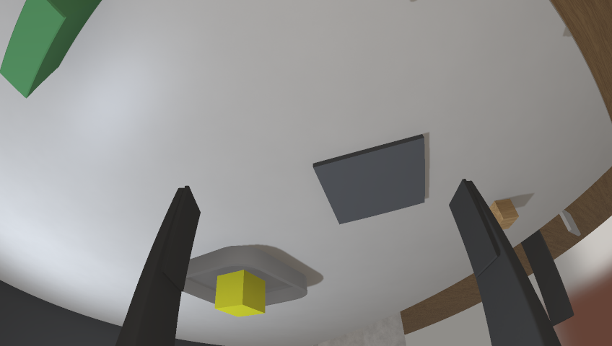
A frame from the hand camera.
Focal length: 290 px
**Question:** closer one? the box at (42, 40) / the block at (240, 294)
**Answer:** The box

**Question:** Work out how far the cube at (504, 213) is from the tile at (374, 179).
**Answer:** 6.9 in

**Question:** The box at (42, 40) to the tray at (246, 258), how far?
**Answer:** 10.7 in

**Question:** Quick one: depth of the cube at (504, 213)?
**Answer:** 10.4 in

